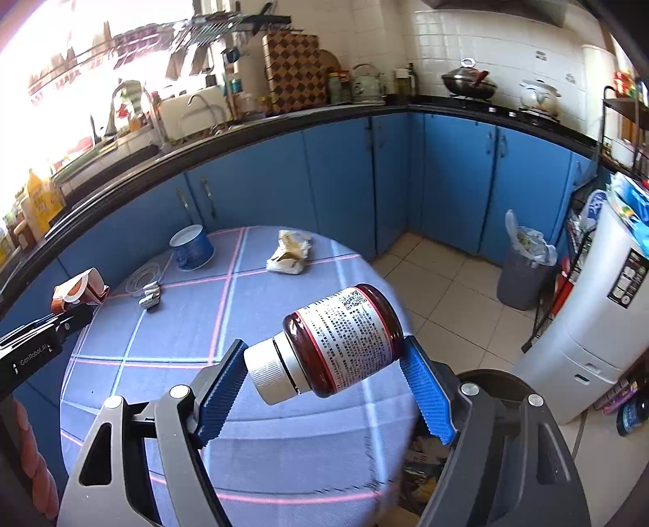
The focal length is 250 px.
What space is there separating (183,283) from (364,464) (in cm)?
38.3

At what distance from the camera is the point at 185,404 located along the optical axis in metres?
0.06

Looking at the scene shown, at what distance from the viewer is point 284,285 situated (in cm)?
34.8

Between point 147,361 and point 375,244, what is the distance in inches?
44.71

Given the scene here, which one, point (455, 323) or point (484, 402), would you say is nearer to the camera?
point (484, 402)

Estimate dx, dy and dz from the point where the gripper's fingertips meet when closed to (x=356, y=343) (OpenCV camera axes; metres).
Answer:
(0.012, -0.009, -0.032)

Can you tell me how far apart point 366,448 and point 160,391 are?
0.24 metres

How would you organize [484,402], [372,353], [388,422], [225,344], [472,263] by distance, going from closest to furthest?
[484,402] < [372,353] < [388,422] < [225,344] < [472,263]

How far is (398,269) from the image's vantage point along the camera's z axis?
1241 millimetres

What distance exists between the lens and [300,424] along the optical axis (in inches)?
7.89

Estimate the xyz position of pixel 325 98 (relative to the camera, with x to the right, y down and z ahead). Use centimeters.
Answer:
(0.3, -92.2, 106.2)

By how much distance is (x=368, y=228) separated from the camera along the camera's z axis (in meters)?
1.13

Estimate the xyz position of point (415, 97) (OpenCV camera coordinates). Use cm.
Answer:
(60.2, -117.2, 126.0)

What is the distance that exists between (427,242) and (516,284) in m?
0.61

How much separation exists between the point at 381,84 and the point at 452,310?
1.30m

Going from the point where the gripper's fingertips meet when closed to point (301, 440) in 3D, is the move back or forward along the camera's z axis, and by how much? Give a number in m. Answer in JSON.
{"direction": "forward", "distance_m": 0.059}

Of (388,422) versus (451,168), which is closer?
(388,422)

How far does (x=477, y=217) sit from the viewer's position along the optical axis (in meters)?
1.07

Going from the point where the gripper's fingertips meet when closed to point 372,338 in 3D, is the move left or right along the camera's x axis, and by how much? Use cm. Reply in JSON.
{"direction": "right", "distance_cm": 1.9}

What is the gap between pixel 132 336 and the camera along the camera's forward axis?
11.87 inches

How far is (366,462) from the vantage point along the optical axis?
0.17m

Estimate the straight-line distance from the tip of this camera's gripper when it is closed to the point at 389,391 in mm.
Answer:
129

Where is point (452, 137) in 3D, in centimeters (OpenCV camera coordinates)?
(60.2, -64.8, 93.1)

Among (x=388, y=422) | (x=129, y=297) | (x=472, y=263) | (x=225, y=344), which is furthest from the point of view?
(x=472, y=263)

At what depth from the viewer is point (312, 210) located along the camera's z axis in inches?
32.94

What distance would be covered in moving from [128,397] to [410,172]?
1424 millimetres

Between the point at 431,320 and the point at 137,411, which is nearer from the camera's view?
the point at 137,411
